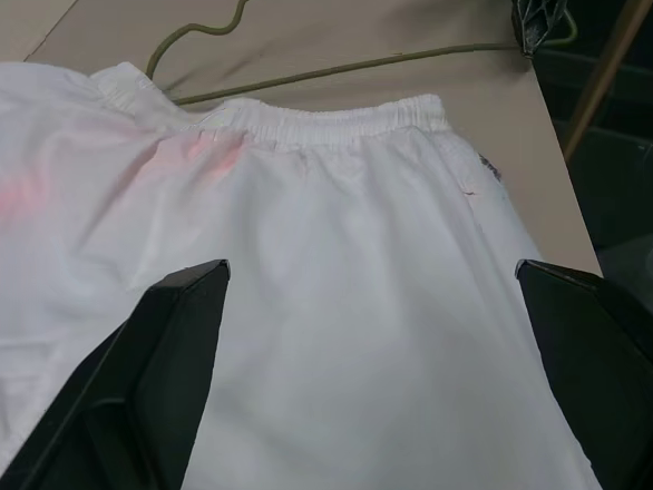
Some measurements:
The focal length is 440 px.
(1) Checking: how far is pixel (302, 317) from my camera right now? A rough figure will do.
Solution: 19 centimetres
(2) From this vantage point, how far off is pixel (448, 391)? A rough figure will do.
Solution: 16 centimetres
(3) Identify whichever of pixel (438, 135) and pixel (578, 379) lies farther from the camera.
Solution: pixel (438, 135)
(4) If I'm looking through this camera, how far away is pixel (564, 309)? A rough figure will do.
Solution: 9 centimetres
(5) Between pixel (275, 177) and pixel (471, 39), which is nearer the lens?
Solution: pixel (275, 177)
